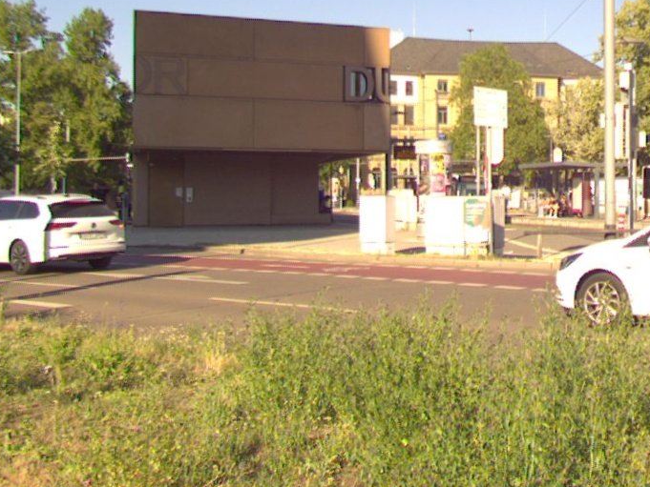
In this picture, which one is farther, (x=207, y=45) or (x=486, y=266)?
(x=207, y=45)

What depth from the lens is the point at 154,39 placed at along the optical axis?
115 ft

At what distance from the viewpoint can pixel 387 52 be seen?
36582 millimetres

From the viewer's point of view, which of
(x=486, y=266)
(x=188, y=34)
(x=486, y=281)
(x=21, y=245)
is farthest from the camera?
(x=188, y=34)

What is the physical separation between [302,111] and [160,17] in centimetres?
577

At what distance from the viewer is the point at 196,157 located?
3902 centimetres

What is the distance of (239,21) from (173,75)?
2.98 metres

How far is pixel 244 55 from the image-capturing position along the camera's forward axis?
35.7m

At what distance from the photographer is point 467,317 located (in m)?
11.6

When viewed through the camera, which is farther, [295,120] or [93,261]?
[295,120]

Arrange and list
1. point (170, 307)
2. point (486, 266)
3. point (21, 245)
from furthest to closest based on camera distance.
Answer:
1. point (21, 245)
2. point (486, 266)
3. point (170, 307)

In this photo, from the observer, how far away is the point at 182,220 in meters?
39.1

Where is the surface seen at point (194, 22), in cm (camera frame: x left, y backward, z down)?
(451, -3532, -769)

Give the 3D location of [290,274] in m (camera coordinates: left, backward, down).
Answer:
(0.55, -17.91, 0.53)

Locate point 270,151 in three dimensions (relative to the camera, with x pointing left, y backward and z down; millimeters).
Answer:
(1898, -36008, -3327)

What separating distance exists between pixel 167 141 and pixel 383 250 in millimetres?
15033

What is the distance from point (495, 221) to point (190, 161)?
69.3ft

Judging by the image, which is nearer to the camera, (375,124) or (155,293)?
(155,293)

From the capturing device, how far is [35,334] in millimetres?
10598

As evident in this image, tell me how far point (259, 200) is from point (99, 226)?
68.6 feet

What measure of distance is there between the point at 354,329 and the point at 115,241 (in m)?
9.01

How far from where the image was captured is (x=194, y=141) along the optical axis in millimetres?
35530

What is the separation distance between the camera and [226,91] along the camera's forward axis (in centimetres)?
3565
